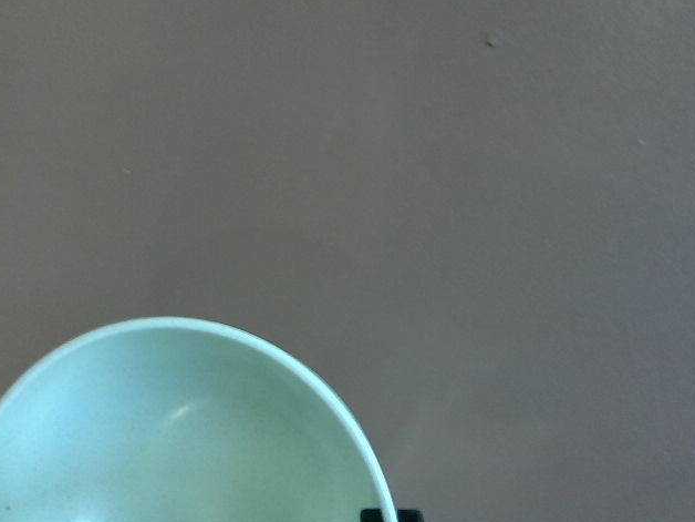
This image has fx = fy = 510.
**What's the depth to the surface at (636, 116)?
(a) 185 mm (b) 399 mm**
(a) 185 mm

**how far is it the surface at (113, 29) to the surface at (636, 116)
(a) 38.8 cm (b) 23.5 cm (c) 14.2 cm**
(b) 23.5 cm

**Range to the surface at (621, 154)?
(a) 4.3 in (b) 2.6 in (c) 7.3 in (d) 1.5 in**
(c) 7.3 in

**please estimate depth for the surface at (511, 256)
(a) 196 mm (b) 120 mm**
(a) 196 mm

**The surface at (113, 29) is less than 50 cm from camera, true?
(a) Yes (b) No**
(a) Yes

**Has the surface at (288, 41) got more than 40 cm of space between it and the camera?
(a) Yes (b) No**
(b) No

